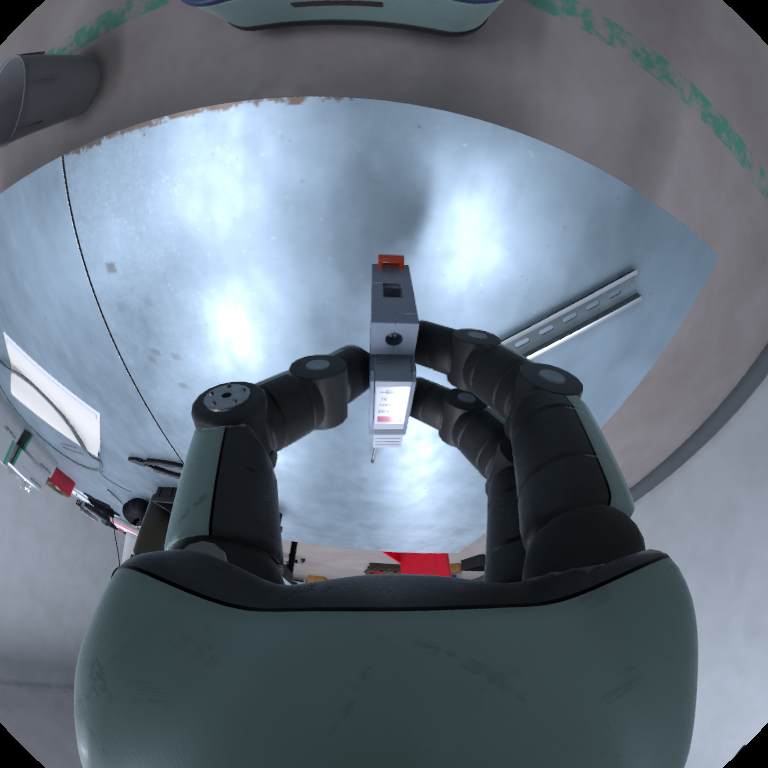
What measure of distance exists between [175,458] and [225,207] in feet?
1.482

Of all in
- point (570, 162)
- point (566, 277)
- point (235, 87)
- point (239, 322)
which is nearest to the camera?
point (570, 162)

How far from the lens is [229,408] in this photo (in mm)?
88

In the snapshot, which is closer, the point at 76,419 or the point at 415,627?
the point at 415,627

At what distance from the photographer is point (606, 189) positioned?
5.90 inches

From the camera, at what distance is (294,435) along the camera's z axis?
4.24 inches

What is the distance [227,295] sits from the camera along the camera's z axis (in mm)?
229

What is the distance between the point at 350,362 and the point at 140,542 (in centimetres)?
77.8

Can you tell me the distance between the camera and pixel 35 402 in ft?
1.152

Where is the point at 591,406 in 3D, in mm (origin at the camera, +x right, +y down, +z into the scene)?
(251, 27, 314)

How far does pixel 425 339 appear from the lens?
13.2 centimetres

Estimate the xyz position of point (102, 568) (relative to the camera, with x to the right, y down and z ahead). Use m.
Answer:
(-4.085, 2.678, 2.544)

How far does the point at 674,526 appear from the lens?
3.978 ft

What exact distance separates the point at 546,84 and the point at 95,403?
1.053 m

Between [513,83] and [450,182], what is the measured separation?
0.575 m

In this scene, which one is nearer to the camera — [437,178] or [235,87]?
[437,178]

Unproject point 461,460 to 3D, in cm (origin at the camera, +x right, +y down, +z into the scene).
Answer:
(10.4, 10.3, 39.7)

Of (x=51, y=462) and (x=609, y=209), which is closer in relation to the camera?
(x=609, y=209)

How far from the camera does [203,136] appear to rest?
135 millimetres

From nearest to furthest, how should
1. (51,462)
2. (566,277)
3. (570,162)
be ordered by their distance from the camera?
(570,162) → (566,277) → (51,462)

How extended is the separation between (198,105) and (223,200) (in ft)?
2.041

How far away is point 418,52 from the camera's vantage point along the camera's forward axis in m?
0.350

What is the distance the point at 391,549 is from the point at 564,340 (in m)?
0.706
